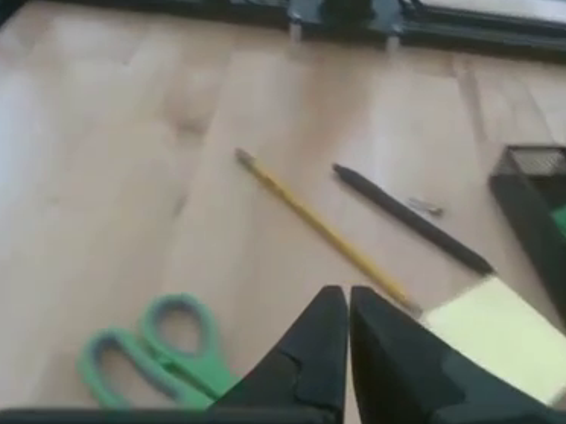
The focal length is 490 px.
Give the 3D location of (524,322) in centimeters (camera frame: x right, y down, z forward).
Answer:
(14.9, 6.8, 29.5)

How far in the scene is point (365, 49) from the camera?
546mm

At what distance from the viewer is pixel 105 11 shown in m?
0.557

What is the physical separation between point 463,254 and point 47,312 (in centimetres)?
26.9

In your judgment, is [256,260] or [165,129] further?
[165,129]

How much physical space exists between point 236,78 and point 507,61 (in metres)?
0.310

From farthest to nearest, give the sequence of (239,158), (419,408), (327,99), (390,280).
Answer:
(327,99)
(239,158)
(390,280)
(419,408)

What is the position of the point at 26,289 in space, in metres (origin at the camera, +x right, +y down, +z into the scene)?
(-0.154, 0.047, 0.300)

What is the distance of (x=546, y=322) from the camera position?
11.75 inches

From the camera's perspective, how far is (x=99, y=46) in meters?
0.505

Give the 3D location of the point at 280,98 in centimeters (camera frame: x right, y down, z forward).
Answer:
(-0.2, -10.6, 46.6)

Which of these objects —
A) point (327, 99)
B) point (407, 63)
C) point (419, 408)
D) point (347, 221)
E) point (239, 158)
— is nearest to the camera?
point (419, 408)

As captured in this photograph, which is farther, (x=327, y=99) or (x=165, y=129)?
(x=327, y=99)

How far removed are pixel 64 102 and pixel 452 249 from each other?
343 millimetres

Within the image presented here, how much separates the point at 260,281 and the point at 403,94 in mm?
269

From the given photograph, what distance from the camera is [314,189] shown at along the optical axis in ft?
1.253

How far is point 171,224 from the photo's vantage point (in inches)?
13.59

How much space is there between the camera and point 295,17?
0.534 meters

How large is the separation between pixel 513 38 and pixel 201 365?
1.679 feet

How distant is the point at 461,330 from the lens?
0.924 ft

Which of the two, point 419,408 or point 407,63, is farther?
point 407,63

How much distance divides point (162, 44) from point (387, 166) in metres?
0.271

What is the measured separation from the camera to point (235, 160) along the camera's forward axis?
399 mm
